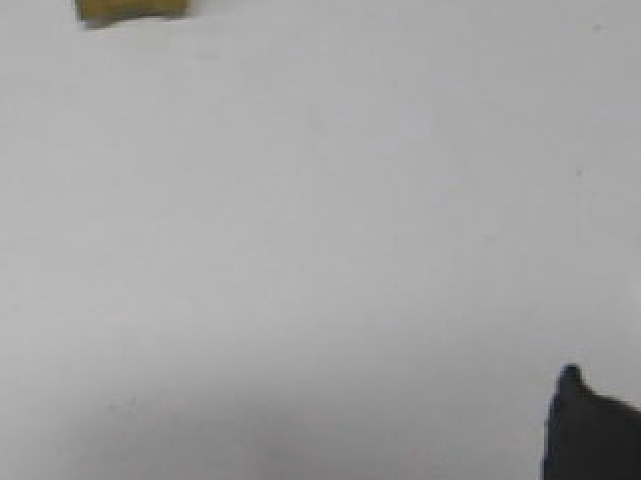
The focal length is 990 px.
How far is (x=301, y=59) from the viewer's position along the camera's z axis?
305 mm

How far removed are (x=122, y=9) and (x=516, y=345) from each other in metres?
0.154

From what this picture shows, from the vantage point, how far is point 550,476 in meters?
0.114

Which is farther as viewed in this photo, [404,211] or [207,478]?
[404,211]

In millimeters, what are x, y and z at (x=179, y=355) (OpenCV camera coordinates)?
(-41, 33, 284)

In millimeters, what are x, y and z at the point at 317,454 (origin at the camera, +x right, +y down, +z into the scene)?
(-1, 61, 284)

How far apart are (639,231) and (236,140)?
0.122 m

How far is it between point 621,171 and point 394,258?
7.3 centimetres

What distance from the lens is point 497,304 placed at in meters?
0.299

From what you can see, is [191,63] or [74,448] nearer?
[74,448]

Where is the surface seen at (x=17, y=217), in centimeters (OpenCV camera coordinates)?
(-8.9, -0.7, 28.5)

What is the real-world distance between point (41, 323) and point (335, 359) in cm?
8.6

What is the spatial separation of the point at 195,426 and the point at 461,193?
0.343 ft

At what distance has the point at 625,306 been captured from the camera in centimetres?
30.3

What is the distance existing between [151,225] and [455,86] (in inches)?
4.01

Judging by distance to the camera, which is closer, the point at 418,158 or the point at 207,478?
the point at 207,478

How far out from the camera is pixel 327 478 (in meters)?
0.283

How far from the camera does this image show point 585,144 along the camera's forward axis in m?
0.311

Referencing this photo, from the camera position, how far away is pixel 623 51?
1.044ft

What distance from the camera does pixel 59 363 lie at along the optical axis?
279 millimetres

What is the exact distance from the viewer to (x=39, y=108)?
0.292m
